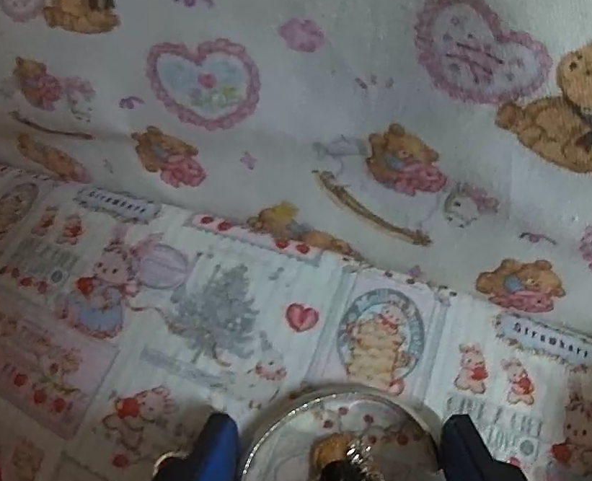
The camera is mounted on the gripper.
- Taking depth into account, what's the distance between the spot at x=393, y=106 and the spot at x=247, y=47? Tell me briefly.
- Roughly 0.039 metres in a straight line.
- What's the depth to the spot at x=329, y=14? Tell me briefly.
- It's 0.090 metres away.
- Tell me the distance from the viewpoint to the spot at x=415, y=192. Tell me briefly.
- Maybe 0.123 metres.
